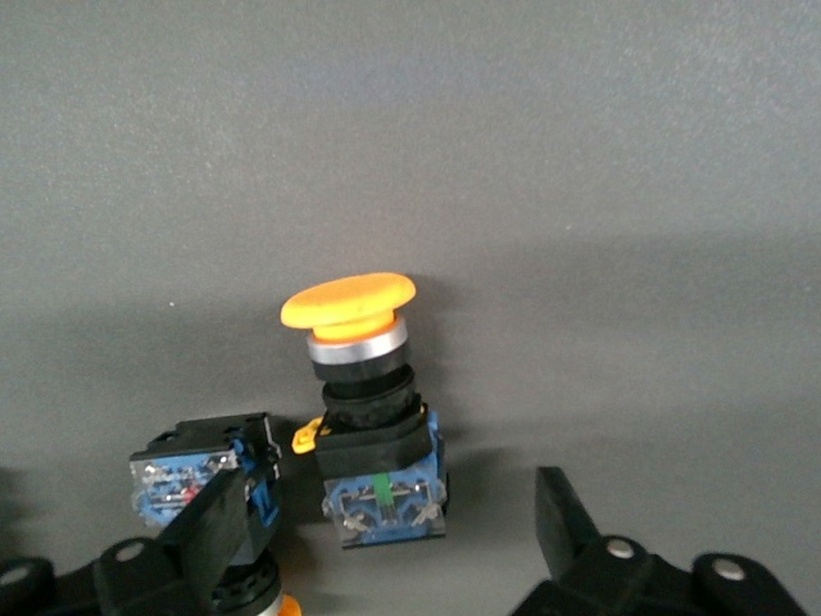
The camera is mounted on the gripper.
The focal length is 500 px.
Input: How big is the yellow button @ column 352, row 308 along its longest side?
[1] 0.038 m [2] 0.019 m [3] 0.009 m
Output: 1
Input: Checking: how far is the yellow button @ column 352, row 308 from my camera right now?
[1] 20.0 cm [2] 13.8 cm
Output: 2
